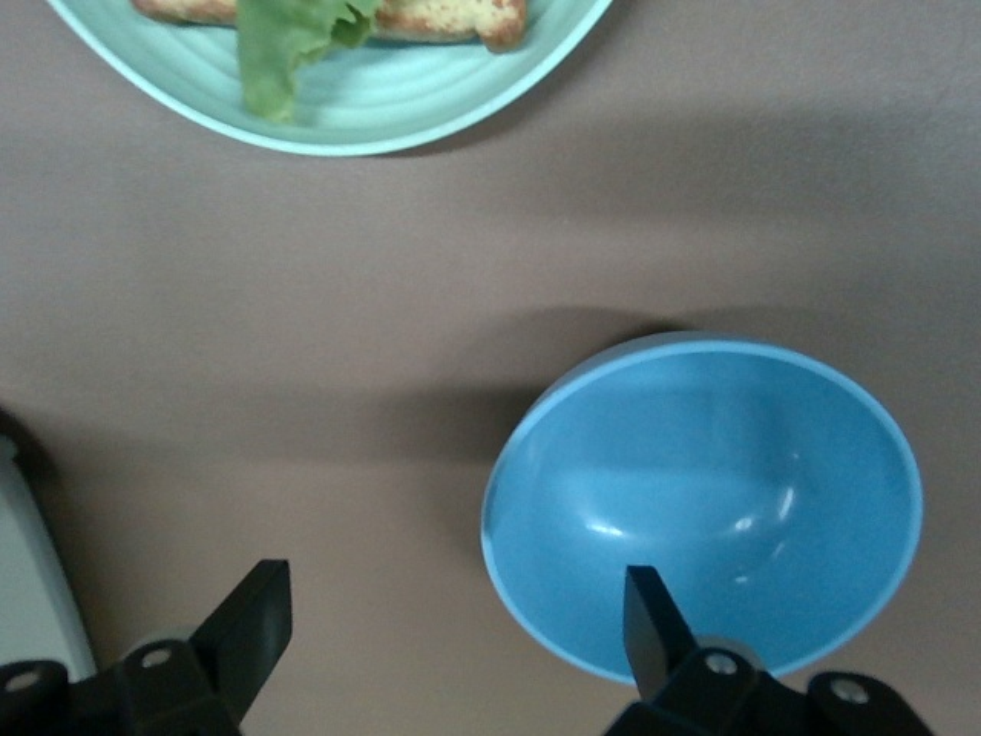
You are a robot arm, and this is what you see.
What's the camera depth reading for the blue bowl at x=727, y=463?
23.6 centimeters
From the camera's perspective on the wrist, up or down to point at the blue bowl?
up
Lateral offset, tool tip to the blue bowl?
right: 10.3 centimeters
